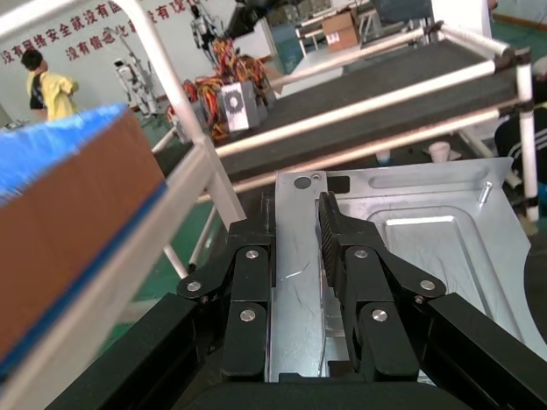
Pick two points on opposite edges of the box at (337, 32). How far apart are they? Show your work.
Real size ≈ 27.1 cm
Edge pixels: (325, 36), (355, 27)
Size in the image = √((355 - 325)² + (36 - 27)²) = 31 px
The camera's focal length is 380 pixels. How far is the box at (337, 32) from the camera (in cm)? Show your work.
Depth = focal length · real size / size in the image = 380 · 27.1 / 31 = 332.2 cm
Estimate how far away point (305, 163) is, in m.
1.010
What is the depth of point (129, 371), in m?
0.079
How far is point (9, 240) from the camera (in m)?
0.216
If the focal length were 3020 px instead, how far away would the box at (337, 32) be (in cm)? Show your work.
Depth = focal length · real size / size in the image = 3020 · 27.1 / 31 = 2640.1 cm
